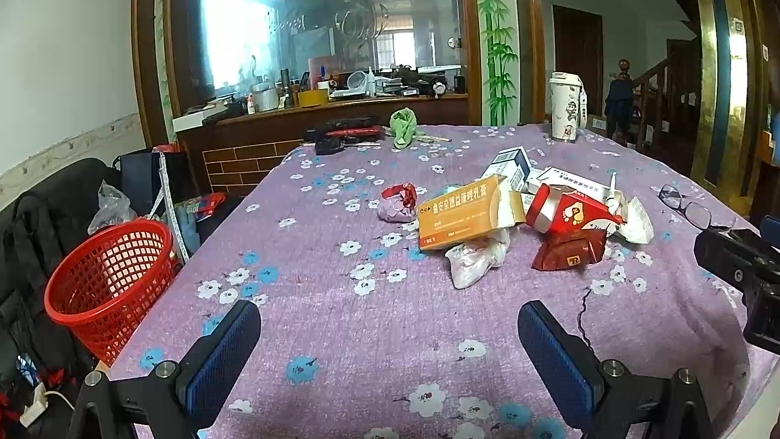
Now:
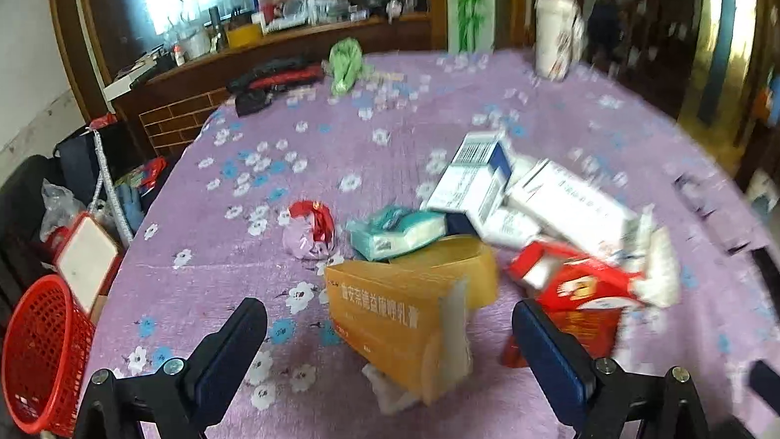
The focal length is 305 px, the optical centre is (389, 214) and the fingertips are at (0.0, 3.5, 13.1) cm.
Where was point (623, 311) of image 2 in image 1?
[606, 232]
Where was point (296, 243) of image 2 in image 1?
[389, 207]
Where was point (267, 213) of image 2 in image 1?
[359, 202]
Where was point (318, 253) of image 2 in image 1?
[406, 214]
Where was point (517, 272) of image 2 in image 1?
[535, 209]
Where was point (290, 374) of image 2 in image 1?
[386, 274]
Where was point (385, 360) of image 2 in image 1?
[465, 227]
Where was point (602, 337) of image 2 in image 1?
[594, 250]
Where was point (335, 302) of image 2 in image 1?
[426, 223]
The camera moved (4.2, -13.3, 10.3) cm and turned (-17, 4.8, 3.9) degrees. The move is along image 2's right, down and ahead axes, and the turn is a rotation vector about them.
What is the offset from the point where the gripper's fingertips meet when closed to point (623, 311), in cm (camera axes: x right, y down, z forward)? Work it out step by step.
Match in image 1: (606, 232)
Lens distortion: too large to triangulate
Depth by eye ≈ 14.4 cm
Right of the camera ≈ 14.9 cm
Down from the camera ≈ 6.2 cm
Offset = (right, down, depth) - fingertips = (14.9, 6.2, 14.4) - (0.0, 3.5, 13.1) = (14.9, 2.7, 1.3) cm
Between the fingers? no
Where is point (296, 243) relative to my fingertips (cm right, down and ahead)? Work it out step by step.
Match in image 1: (389, 207)
Lens distortion: small
With the camera's turn undone = (389, 207) rotated by (17, -4.8, -3.9) degrees = (359, 114)
Shift in y = 114 - 243 = -129 px
Pixels from centre = 114 - 214 = -100 px
Depth = (focal length · move down - pixels from centre · move ahead) / shift = (305 · (-13.3) - (-100) · 10.3) / (-129) = (-4056.5 - (-1030)) / (-129) = -3026.5 / (-129) = 23.5 cm
Right of the camera ≈ -7.5 cm
Down from the camera ≈ 2.3 cm
Offset = (right, down, depth) - fingertips = (-7.5, 2.3, 23.5) - (0.0, 3.5, 13.1) = (-7.5, -1.2, 10.4) cm
Between the fingers? no
